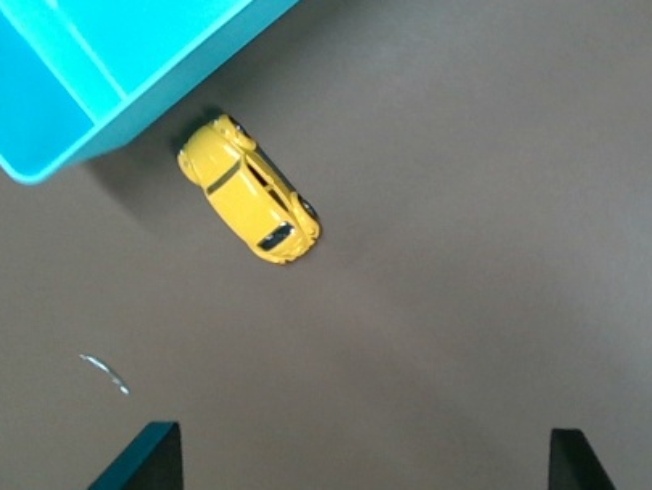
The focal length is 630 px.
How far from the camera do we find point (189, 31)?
0.42 m

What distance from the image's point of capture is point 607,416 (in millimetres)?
438

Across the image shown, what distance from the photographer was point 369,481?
479mm

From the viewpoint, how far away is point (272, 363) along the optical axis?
1.536 feet

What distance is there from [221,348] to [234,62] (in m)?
0.20

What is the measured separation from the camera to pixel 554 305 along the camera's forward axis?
0.42 meters

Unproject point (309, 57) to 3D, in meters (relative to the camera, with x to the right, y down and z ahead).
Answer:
(-0.010, -0.124, 0.412)

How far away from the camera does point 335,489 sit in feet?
1.59

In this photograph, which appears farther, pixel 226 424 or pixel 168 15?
pixel 226 424

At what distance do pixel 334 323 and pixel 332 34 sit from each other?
0.653 feet

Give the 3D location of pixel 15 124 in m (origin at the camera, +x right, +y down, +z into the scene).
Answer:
(-0.171, -0.067, 0.368)

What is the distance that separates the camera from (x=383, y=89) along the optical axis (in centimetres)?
40.9

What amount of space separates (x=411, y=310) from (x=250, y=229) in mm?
126

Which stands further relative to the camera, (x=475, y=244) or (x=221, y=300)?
(x=221, y=300)

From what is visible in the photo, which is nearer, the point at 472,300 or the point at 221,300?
the point at 472,300

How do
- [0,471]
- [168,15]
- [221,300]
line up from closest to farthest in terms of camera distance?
[168,15], [221,300], [0,471]

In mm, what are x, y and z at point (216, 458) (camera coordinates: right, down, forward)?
(-82, 162, 493)

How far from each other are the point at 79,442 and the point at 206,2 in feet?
1.12

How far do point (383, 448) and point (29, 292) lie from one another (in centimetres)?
28.4

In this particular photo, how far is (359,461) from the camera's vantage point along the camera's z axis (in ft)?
1.56

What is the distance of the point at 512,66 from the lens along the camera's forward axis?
0.39 m

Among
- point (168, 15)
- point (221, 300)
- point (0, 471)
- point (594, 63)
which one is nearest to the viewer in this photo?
point (594, 63)
